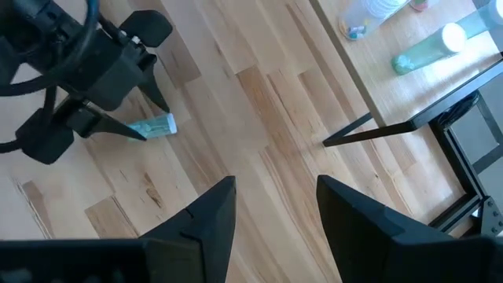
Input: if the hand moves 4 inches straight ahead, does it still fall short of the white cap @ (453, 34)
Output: yes
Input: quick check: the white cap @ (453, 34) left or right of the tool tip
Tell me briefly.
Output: Right.
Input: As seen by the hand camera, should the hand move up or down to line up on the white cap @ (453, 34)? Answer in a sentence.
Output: The gripper should go up.
